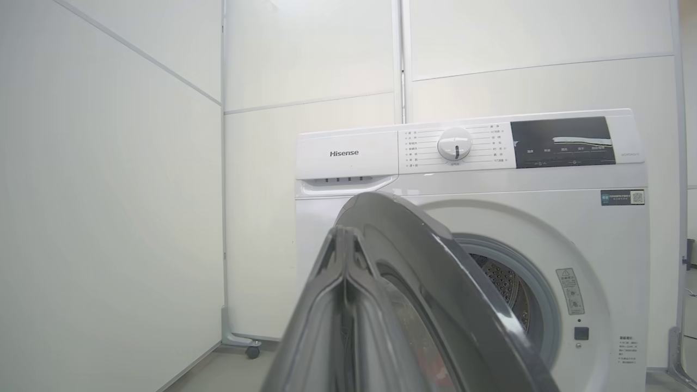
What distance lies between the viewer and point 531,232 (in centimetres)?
40.0

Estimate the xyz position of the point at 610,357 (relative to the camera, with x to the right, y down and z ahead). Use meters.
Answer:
(0.386, 0.239, 0.366)

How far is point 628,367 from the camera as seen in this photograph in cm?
35.6

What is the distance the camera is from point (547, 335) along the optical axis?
0.398m

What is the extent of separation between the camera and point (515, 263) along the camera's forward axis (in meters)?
0.402

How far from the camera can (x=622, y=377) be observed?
0.357 meters

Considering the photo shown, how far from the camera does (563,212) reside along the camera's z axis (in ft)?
1.253

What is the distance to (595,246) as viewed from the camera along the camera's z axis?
0.370 metres

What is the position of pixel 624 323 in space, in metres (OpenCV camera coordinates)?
(0.400, 0.186, 0.359)

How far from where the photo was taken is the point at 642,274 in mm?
355

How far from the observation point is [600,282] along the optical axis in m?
0.369

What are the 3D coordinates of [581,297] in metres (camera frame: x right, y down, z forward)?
(0.352, 0.155, 0.385)
